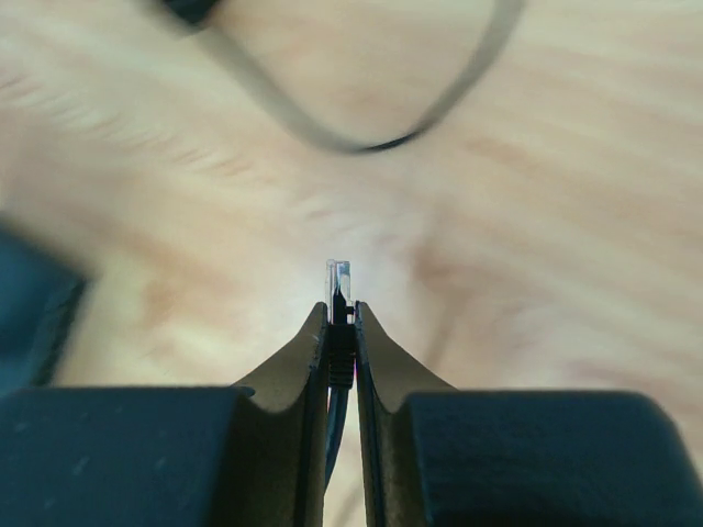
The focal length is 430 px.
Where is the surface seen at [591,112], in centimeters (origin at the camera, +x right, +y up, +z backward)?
(11.6, 7.1, -20.0)

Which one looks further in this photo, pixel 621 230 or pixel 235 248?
pixel 235 248

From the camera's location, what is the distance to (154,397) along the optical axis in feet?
0.113

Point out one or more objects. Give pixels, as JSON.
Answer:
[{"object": "clear plug", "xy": [337, 276]}]

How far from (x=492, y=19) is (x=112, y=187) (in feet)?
0.801

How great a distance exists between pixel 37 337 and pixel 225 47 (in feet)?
0.694

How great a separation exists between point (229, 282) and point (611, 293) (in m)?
0.203

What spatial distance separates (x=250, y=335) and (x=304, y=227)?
0.071 metres

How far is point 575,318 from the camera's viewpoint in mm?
205

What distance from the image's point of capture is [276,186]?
0.243 m

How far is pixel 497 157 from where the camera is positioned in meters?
0.212

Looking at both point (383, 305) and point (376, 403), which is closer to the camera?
point (376, 403)

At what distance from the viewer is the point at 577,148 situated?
0.202 metres

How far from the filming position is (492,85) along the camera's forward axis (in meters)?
0.211

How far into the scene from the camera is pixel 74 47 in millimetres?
277

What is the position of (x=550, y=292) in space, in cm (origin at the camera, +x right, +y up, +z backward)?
(10.0, -1.5, -20.7)

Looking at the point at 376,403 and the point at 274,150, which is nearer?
the point at 376,403

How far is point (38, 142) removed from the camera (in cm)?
28.7
